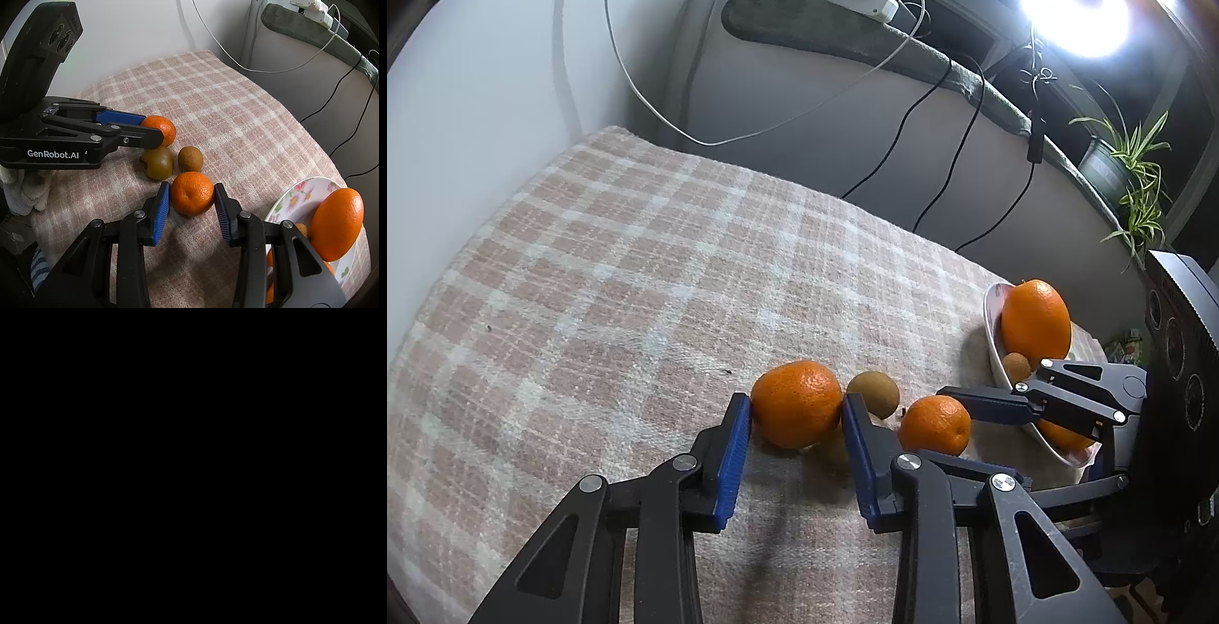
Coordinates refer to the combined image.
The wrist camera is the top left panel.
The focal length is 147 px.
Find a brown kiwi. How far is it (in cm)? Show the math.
Location: (191, 159)
Edge pixels: (178, 159), (203, 158)
Size in the image = sqrt((203 - 178)^2 + (159 - 158)^2) = 25 px
Real size ≈ 2.5 cm
Depth = focal length * real size / size in the image = 147 * 2.5 / 25 = 14.7 cm
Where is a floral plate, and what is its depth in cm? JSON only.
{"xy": [305, 189], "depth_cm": 10.7}
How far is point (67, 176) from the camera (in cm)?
13.1
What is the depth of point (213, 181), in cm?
14.3
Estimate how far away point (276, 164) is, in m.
0.155
